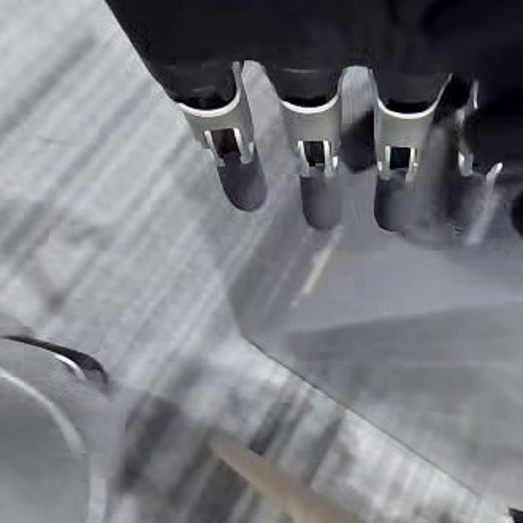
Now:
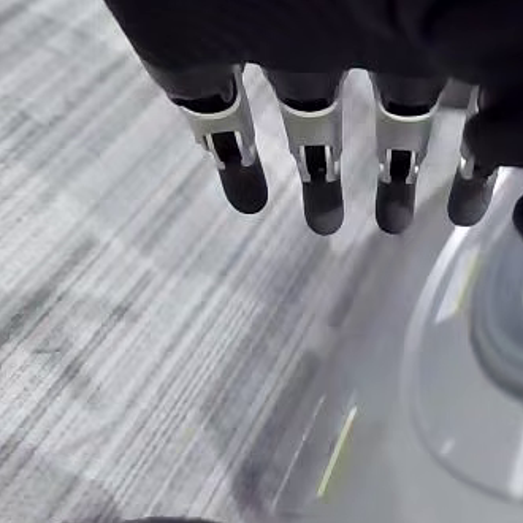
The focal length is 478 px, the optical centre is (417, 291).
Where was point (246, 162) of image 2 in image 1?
on the gripper
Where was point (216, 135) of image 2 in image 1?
on the gripper
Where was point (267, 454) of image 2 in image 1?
[257, 269]
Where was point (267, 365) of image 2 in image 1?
hidden
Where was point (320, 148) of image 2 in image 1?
on the gripper
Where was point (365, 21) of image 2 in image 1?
on the gripper
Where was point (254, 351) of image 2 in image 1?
hidden
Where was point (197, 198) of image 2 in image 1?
hidden
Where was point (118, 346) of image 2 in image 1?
[121, 150]
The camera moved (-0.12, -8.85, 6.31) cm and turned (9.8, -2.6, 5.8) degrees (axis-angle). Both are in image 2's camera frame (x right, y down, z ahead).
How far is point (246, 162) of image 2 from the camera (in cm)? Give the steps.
In image 1: it moves with the camera, so can't triangulate
Depth by eye ≈ 15.8 cm
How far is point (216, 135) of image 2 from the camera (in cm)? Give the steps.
In image 1: it moves with the camera, so can't triangulate
Depth by eye ≈ 14.2 cm
